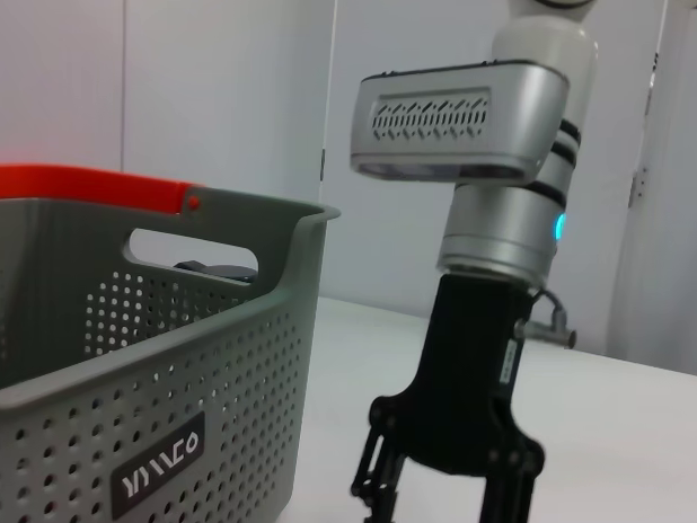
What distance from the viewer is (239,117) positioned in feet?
2.45

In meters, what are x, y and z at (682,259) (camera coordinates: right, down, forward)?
(0.393, -0.002, 0.821)

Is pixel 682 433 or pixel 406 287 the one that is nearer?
pixel 682 433

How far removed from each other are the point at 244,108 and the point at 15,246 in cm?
32.8

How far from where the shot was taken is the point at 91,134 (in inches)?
22.02

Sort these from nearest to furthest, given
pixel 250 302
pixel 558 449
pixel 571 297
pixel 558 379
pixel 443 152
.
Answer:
1. pixel 443 152
2. pixel 250 302
3. pixel 558 449
4. pixel 558 379
5. pixel 571 297

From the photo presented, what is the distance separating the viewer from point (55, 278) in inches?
20.04

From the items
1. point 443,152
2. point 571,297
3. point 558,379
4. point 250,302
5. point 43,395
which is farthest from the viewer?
point 571,297

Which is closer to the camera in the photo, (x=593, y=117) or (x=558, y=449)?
(x=558, y=449)

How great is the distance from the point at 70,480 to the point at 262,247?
238 millimetres

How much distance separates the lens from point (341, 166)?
0.93 m

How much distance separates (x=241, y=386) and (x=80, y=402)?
0.11 meters

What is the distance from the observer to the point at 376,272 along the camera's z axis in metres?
0.93

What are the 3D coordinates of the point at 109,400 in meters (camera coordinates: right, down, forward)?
(-0.085, 0.050, 0.247)

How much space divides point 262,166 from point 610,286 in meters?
0.44

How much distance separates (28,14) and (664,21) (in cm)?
66.4

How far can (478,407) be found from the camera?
11.90 inches

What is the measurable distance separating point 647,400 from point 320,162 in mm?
494

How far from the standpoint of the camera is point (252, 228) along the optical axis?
1.506 feet

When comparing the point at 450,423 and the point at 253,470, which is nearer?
the point at 450,423

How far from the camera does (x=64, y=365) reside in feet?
1.71

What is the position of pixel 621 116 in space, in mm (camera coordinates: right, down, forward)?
(318, -169, 813)

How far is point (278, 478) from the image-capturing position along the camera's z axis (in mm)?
402
